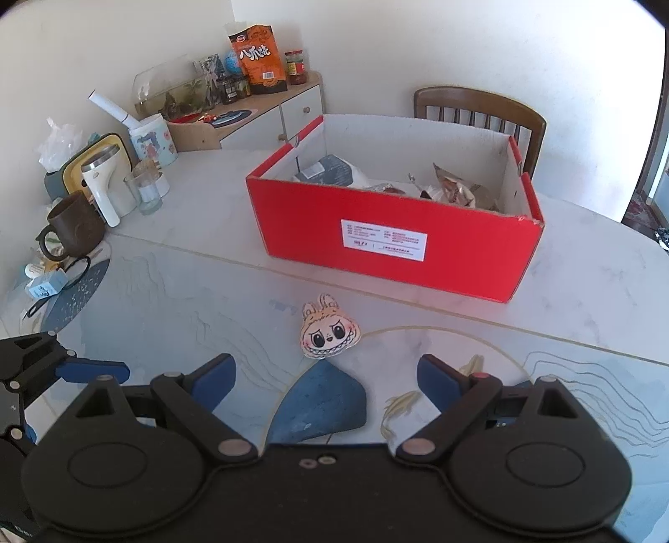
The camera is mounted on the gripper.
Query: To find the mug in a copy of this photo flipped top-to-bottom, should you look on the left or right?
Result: Left.
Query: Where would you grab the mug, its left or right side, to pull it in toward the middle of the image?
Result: Right.
